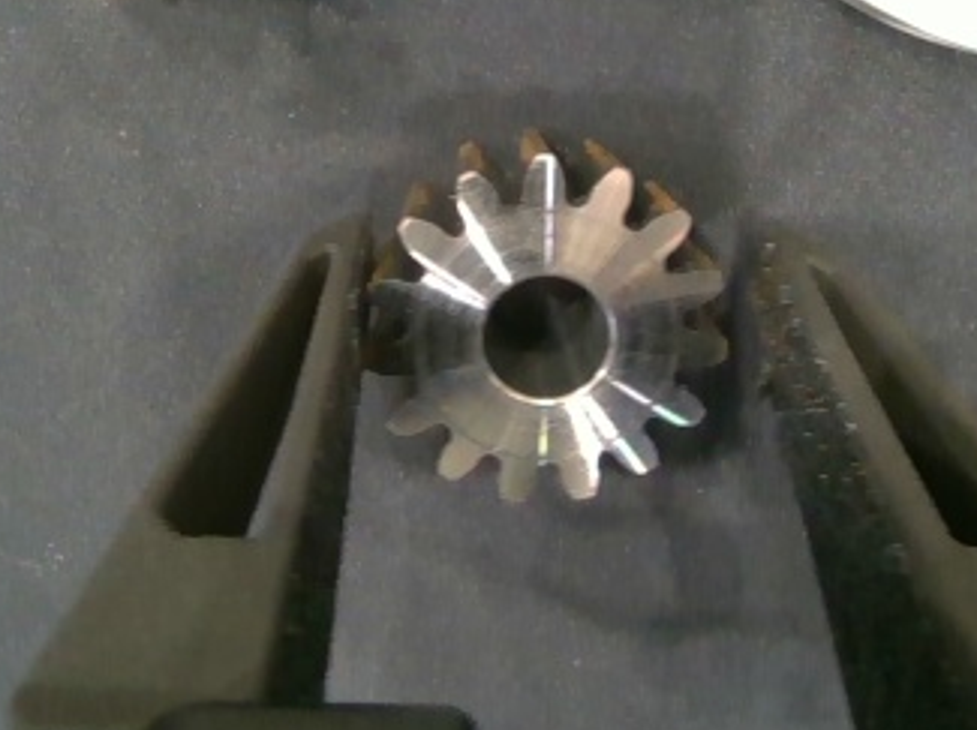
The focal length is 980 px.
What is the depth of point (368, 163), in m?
0.131
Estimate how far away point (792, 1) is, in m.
0.127
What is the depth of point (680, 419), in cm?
12.1
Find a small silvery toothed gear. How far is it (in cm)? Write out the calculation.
Location: (557, 328)
Endpoints: (543, 142), (557, 469)
Span in the image = √((557 - 543)² + (469 - 142)²) = 327 px
True span ≈ 4.0 cm
Distance = focal length × true span / span in the image = 980 × 4.0 / 327 = 12.0 cm
